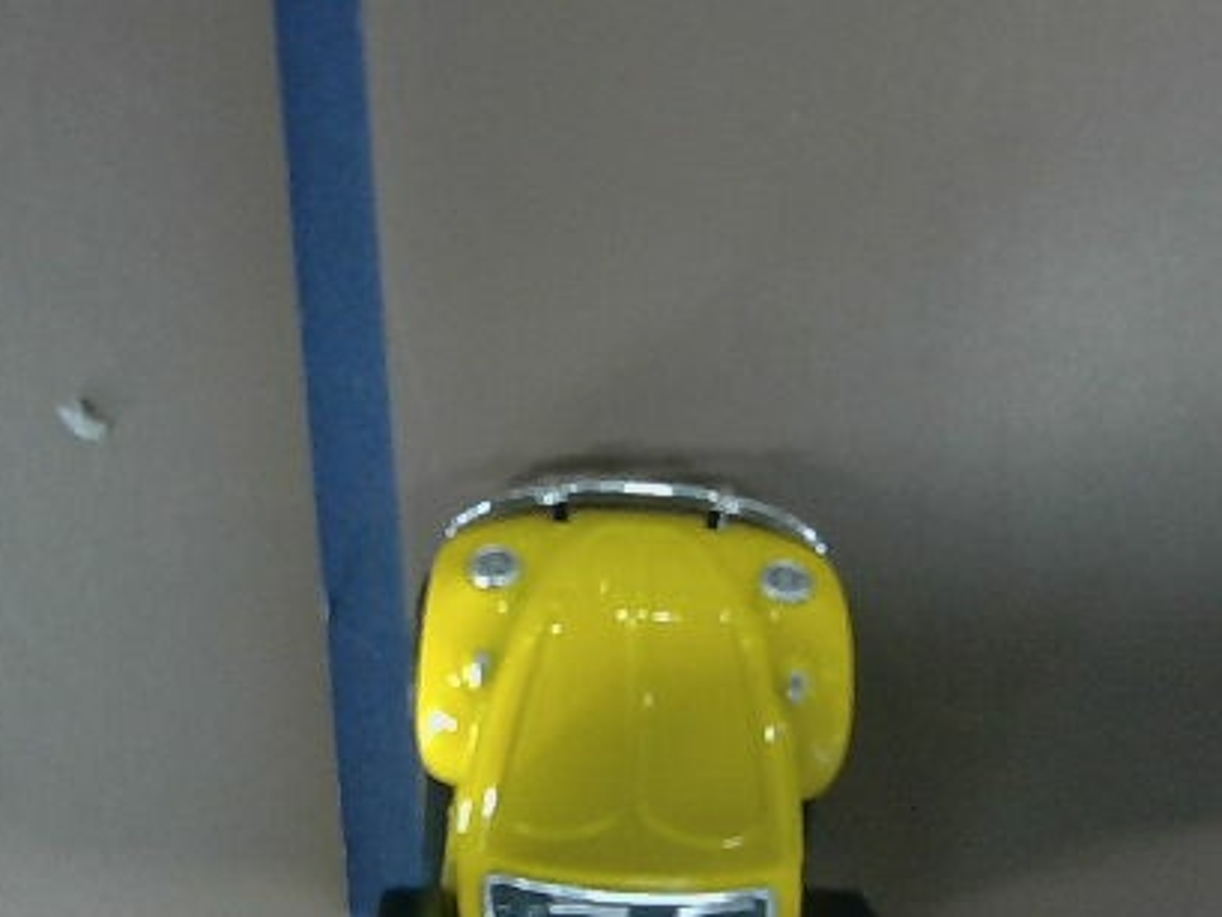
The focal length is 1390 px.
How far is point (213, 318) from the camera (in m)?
0.163
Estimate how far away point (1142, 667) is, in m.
0.170
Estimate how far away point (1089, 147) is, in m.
0.158
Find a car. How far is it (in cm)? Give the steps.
Location: (634, 643)
Edge pixels: (446, 833), (802, 833)
Size in pixels = 802 − 446 = 356 px
Real size ≈ 3.4 cm
Depth = focal length × real size / size in pixels = 1390 × 3.4 / 356 = 13.3 cm
